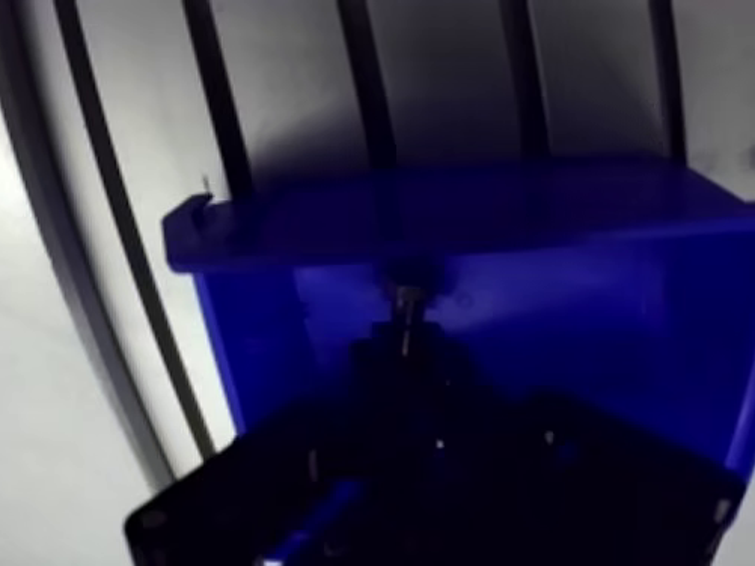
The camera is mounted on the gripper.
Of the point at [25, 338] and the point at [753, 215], the point at [25, 338] is lower.
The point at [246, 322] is 1.5 cm above the table.
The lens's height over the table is 17.5 cm.
